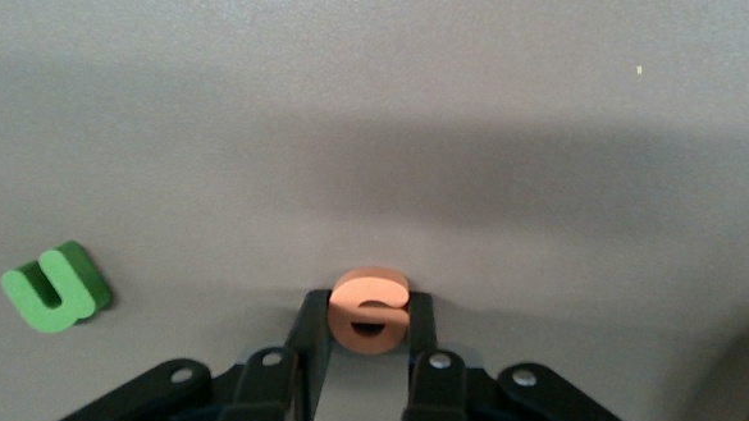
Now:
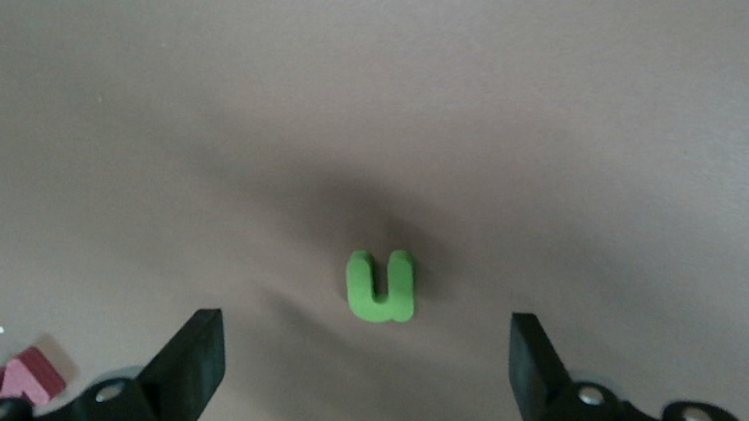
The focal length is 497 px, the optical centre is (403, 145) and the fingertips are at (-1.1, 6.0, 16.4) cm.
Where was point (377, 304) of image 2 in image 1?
[53, 309]
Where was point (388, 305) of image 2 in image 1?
[65, 305]
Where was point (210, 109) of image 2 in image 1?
out of view
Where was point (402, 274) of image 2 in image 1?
[60, 267]
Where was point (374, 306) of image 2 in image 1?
[51, 312]
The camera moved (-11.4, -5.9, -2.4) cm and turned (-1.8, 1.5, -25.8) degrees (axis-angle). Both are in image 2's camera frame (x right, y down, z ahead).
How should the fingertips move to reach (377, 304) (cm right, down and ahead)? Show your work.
In image 1: (53, 309)
Lens distortion: small
Corrected for the turn = (53, 309) rotated by (1.8, -1.5, 25.8) degrees = (1, 122)
Shift in x = 1 - 377 = -376 px
Pixels from centre = 1 - 403 = -402 px
Depth = (focal length * move right - pixels from centre * move ahead) / shift = (497 * (-11.4) - (-402) * (-2.4)) / (-376) = (-5665.8 - 964.8) / (-376) = -6630.6 / (-376) = 17.6 cm
Right of the camera = (x - centre x) * depth / focal length = (377 - 403) * 17.6 / 497 = -0.9 cm
Down from the camera = (y - centre y) * depth / focal length = (304 - 145) * 17.6 / 497 = 5.6 cm
Offset = (right, down, depth) - fingertips = (-0.9, 5.6, 17.6) - (-1.1, 6.0, 16.4) = (0.2, -0.4, 1.2) cm
Between the fingers? maybe
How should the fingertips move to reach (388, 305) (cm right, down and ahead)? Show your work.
In image 1: (65, 305)
Lens distortion: small
Corrected for the turn = (65, 305) rotated by (1.8, -1.5, 25.8) degrees = (14, 124)
Shift in x = 14 - 388 = -374 px
Pixels from centre = 14 - 403 = -389 px
Depth = (focal length * move right - pixels from centre * move ahead) / shift = (497 * (-11.4) - (-389) * (-2.4)) / (-374) = (-5665.8 - 933.6) / (-374) = -6599.4 / (-374) = 17.6 cm
Right of the camera = (x - centre x) * depth / focal length = (388 - 403) * 17.6 / 497 = -0.5 cm
Down from the camera = (y - centre y) * depth / focal length = (305 - 145) * 17.6 / 497 = 5.7 cm
Offset = (right, down, depth) - fingertips = (-0.5, 5.7, 17.6) - (-1.1, 6.0, 16.4) = (0.6, -0.3, 1.2) cm
Between the fingers? maybe
